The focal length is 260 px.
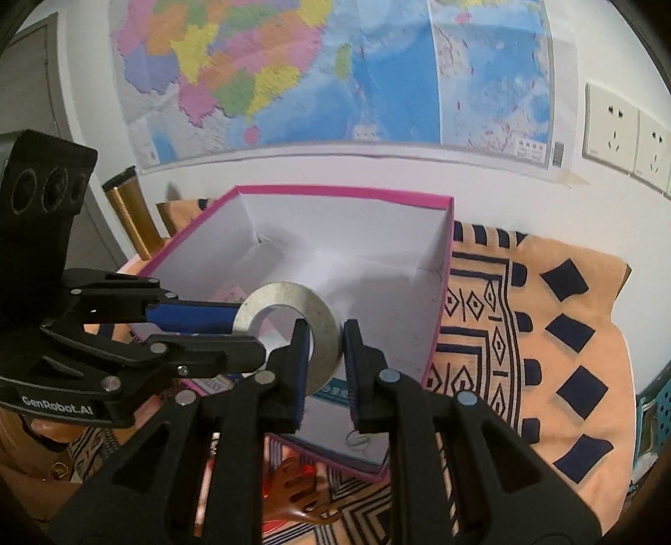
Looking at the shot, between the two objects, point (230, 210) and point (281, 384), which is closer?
point (281, 384)

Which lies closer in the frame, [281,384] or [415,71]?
[281,384]

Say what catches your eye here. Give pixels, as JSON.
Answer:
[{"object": "flat grey metal ring", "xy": [323, 318]}]

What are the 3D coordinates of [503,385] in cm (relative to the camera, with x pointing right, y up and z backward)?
(16.6, -11.5, -18.1)

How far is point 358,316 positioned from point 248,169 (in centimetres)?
30.6

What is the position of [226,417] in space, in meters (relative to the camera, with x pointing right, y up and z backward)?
(-0.027, -0.043, -0.058)

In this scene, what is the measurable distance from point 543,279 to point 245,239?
42.2cm

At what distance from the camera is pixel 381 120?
26.0 centimetres

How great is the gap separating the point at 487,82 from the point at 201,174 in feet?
1.71

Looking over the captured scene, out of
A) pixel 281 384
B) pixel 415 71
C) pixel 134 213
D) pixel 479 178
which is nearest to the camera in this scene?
pixel 281 384

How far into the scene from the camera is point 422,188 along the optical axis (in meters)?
0.29

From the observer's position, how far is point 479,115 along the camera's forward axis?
202mm

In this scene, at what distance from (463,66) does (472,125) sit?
0.219 ft

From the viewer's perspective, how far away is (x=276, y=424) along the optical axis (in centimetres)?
6.7

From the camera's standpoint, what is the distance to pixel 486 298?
0.864 feet

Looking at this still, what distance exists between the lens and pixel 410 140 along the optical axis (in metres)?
0.26

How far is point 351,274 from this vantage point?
323mm

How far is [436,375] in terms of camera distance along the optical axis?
0.21 metres
